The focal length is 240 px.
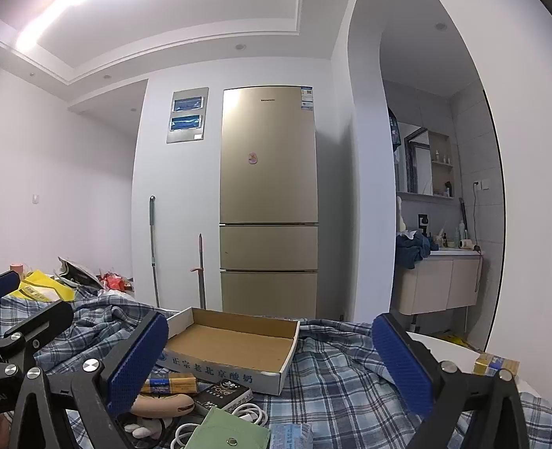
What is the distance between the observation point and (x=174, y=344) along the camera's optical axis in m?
0.375

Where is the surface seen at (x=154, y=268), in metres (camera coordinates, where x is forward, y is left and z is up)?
(1.760, 0.980, -0.339)

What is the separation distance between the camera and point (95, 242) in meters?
2.583

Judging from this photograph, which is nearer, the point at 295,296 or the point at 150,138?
the point at 295,296

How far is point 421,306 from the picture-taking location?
131.3 centimetres

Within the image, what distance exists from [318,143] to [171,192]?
3.926 ft

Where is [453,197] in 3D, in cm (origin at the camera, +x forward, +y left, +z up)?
(168.4, -154.7, 26.4)

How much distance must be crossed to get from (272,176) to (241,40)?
1330 mm

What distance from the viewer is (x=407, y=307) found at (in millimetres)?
1332

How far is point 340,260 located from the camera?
1.671 meters

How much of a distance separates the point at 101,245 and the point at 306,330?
3.316 metres

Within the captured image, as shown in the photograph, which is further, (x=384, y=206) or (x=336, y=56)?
(x=336, y=56)

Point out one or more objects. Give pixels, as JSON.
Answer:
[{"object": "white cable", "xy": [247, 411]}]

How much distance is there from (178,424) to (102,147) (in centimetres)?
362.5

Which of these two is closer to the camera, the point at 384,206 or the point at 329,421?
the point at 329,421

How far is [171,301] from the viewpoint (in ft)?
5.759

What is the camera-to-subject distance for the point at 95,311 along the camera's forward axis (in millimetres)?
393

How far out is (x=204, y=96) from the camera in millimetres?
1779
